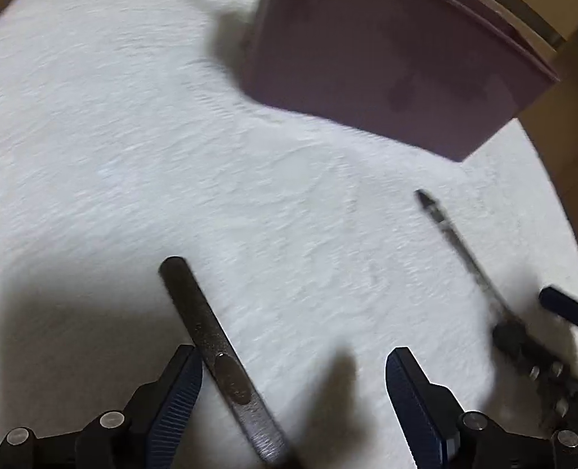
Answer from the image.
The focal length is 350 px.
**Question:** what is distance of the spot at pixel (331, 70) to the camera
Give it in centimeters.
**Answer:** 17.1 cm.

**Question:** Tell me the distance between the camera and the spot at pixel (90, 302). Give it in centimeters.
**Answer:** 11.6 cm.

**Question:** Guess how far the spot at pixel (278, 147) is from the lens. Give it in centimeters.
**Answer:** 18.2 cm.

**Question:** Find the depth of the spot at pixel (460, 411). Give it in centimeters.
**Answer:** 7.4 cm.

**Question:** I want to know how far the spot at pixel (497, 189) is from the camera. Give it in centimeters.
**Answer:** 24.6 cm.

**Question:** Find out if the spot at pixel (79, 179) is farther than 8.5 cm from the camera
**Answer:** Yes.

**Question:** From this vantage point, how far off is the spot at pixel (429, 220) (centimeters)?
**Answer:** 19.7 cm.

